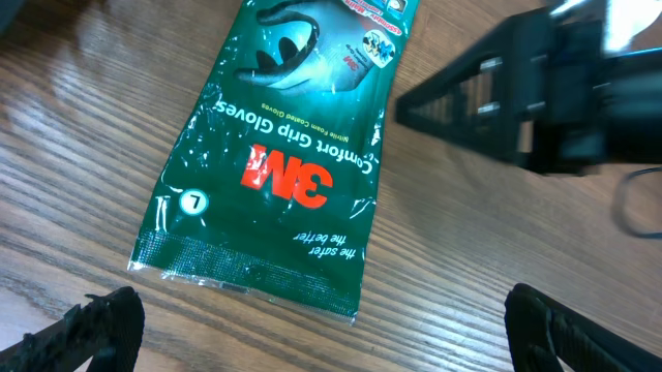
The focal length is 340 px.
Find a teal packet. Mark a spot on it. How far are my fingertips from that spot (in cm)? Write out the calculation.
Where the fingertips would meet: pixel (328, 305), depth ≈ 9.5 cm
Teal packet: pixel (261, 212), depth ≈ 21.0 cm
Ahead = object depth − fingertip depth = 21.0 − 9.5 = 11.5 cm
Right of the fingertips ≈ -4.3 cm
Down from the fingertips ≈ -1.8 cm
Total distance = √(ahead² + right² + down²) = √(11.5² + (-4.3)² + (-1.8)²) = 12.4 cm
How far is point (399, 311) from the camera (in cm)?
24.6
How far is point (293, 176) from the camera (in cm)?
22.0
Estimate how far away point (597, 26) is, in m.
0.150
